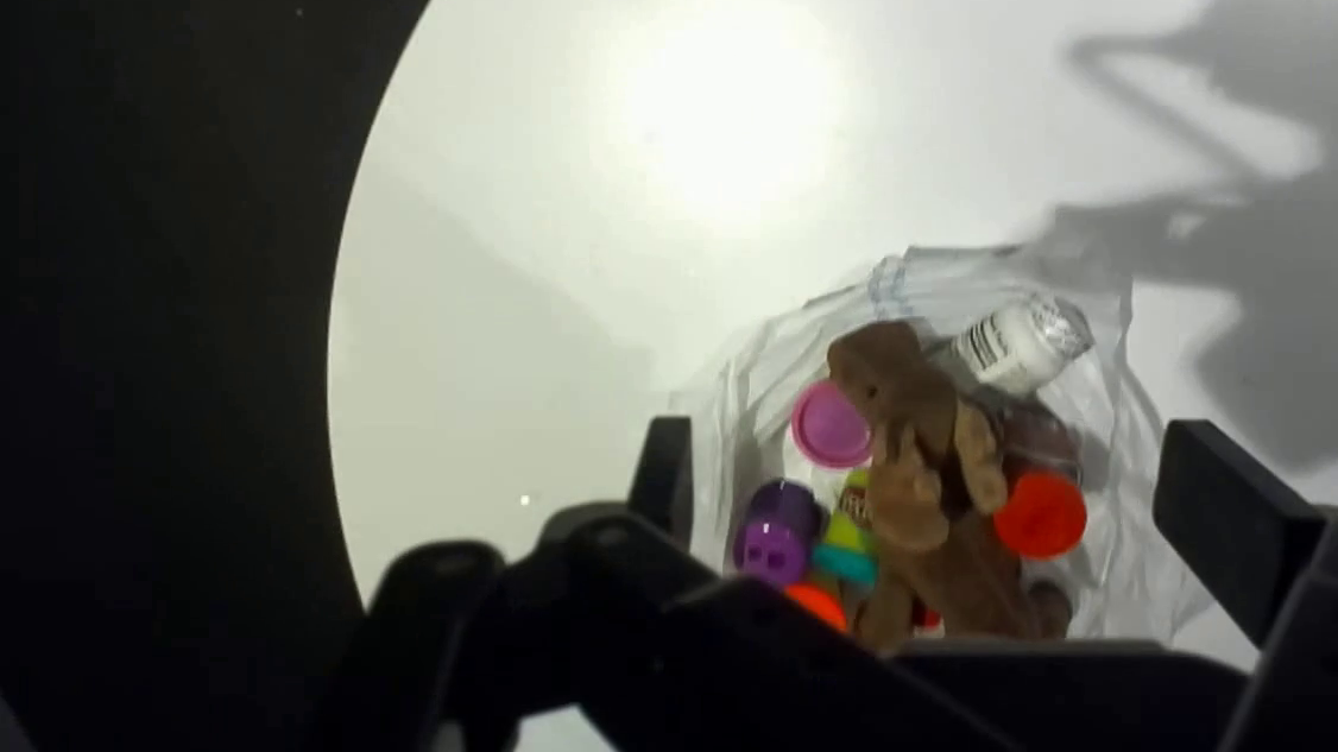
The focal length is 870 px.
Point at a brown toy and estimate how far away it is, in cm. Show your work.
Position in the image: (900, 391)
Opposite edges: (890, 322), (949, 532)
Apparent span = √((949 - 890)² + (532 - 322)²) = 218 px
Physical span ≈ 11.0 cm
Depth = focal length × physical span / apparent span = 870 × 11.0 / 218 = 43.9 cm
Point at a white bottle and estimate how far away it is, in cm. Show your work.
Position in the image: (1016, 349)
Opposite edges: (977, 377), (1075, 307)
Apparent span = √((1075 - 977)² + (377 - 307)²) = 120 px
Physical span ≈ 6.1 cm
Depth = focal length × physical span / apparent span = 870 × 6.1 / 120 = 44.2 cm
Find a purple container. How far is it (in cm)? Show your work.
Position in the image: (784, 518)
Opposite edges: (742, 519), (812, 542)
Apparent span = √((812 - 742)² + (542 - 519)²) = 74 px
Physical span ≈ 4.3 cm
Depth = focal length × physical span / apparent span = 870 × 4.3 / 74 = 50.6 cm
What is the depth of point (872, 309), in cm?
44.7
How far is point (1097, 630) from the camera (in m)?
0.518
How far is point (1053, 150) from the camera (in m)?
0.478
